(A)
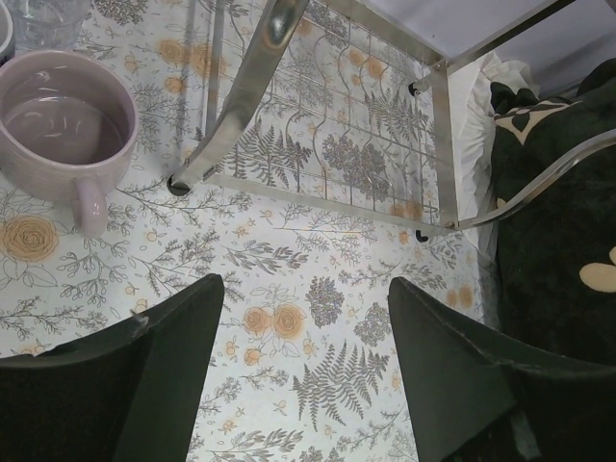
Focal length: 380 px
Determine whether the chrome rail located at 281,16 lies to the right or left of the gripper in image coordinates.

left

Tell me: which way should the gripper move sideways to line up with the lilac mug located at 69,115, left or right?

left

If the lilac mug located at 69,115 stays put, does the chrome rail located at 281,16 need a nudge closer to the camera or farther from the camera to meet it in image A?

farther

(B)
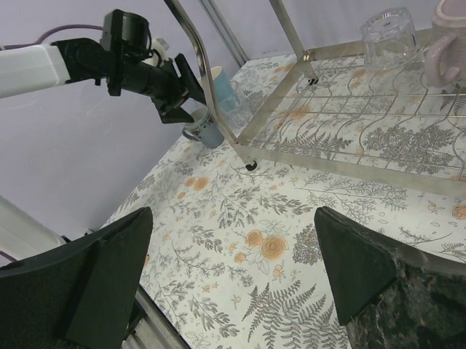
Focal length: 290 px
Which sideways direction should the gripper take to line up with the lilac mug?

right

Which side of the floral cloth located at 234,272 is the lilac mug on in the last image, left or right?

right

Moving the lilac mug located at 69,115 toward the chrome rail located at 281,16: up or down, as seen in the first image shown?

up

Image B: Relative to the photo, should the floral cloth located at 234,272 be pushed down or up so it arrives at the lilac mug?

up

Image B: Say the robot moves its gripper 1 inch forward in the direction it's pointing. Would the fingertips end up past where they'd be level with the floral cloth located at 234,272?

No.

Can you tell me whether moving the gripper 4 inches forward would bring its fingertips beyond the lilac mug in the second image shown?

No.

